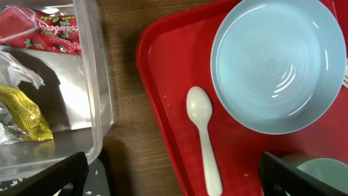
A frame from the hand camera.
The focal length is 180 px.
Looking through the wrist camera, the vertical separation between the gripper's forward line and the white napkin at pixel (13, 71) is 0.014 metres up.
Measured along the approach axis, the fingertips are short of the yellow wrapper at pixel (24, 114) by 0.095 metres.
The end effector reaches the red wrapper at pixel (44, 29) with its fingertips after moving 0.145 metres left, 0.055 metres up and 0.137 metres forward.
